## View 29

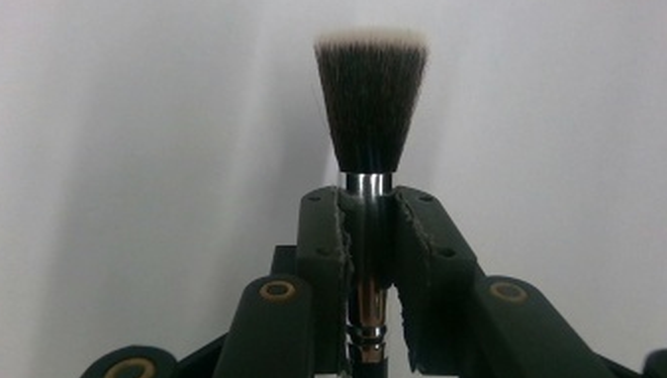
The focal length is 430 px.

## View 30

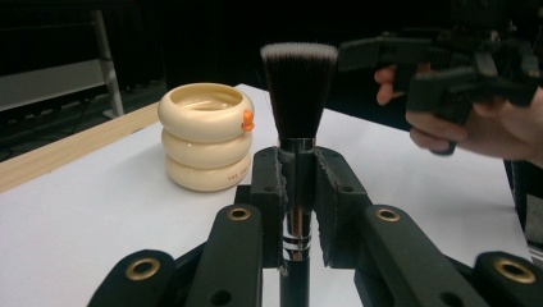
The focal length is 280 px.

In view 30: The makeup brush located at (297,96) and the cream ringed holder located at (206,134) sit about 199 mm from each other.
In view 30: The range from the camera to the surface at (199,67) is 1487 mm.
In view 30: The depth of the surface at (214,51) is 1405 mm.
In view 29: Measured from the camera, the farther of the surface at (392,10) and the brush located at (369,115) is the surface at (392,10).
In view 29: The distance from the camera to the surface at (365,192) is 87 mm.
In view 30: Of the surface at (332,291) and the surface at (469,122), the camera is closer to the surface at (332,291).
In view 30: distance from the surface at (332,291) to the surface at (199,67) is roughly 1448 mm
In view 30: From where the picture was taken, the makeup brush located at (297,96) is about 82 mm away.
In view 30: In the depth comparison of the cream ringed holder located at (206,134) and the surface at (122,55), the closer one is the cream ringed holder located at (206,134).
